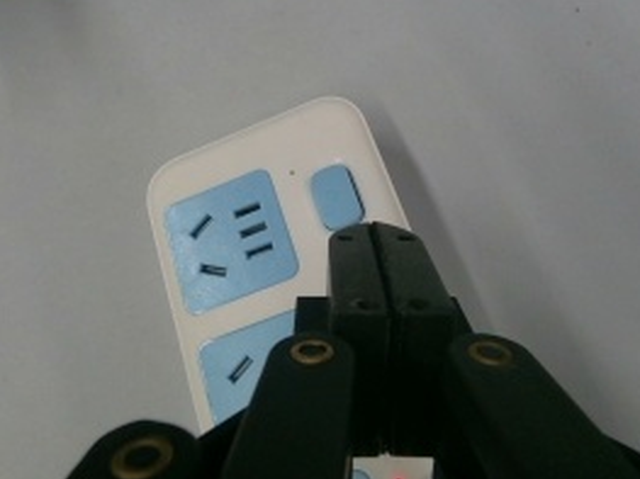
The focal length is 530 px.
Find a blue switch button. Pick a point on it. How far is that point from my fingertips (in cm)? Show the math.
Where the fingertips would meet: pixel (357, 256), depth: about 11.2 cm
Blue switch button: pixel (337, 195), depth: about 14.6 cm
Ahead = object depth - fingertip depth = 14.6 - 11.2 = 3.4 cm
Right of the fingertips: about -0.3 cm
Down from the fingertips: about -1.5 cm
Straight-line distance = sqrt(ahead^2 + right^2 + down^2) = sqrt(3.4^2 + (-0.3)^2 + (-1.5)^2) = 3.7 cm
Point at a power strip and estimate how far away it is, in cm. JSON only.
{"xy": [254, 195], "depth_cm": 15.2}
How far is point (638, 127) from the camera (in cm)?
16.1
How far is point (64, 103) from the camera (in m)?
0.216
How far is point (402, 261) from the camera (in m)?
0.086
